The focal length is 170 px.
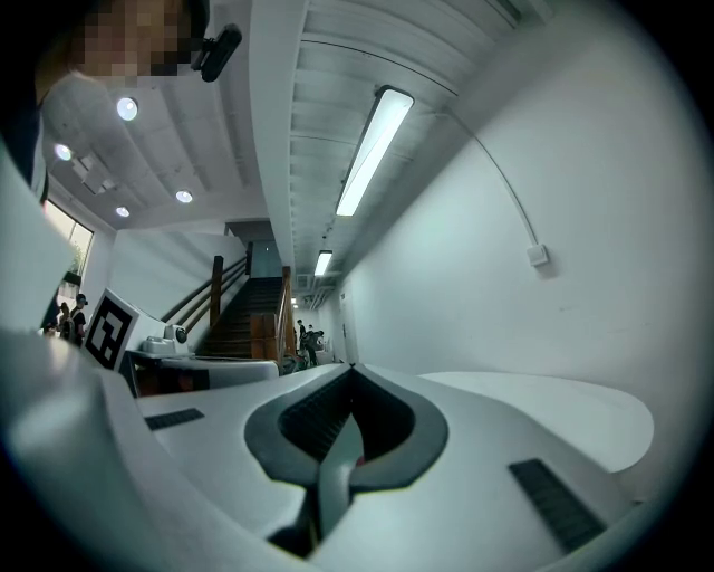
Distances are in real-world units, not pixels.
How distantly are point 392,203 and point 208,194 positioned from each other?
467.4 centimetres

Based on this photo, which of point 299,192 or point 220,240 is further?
point 220,240

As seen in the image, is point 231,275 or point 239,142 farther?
point 231,275

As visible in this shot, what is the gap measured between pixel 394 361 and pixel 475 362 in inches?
44.98

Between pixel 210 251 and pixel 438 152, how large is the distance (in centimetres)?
367.4

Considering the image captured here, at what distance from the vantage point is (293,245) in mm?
2850

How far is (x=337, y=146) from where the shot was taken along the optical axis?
120.2 centimetres

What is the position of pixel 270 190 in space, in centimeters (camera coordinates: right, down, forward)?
(-79.8, -85.3, 138.0)

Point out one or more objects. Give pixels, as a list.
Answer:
- tabletop (547, 408)

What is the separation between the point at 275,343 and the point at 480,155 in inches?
66.95

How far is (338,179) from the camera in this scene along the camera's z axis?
1.58 metres

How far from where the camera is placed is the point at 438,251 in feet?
3.95

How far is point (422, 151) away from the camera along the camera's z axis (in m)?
1.22

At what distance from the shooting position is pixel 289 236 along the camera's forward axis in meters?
2.24

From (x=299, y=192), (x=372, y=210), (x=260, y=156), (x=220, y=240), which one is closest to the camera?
(x=260, y=156)

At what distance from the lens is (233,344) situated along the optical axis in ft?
6.69

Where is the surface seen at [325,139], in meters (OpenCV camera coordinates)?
(-0.243, -1.142, 1.111)

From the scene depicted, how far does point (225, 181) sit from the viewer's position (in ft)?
10.24
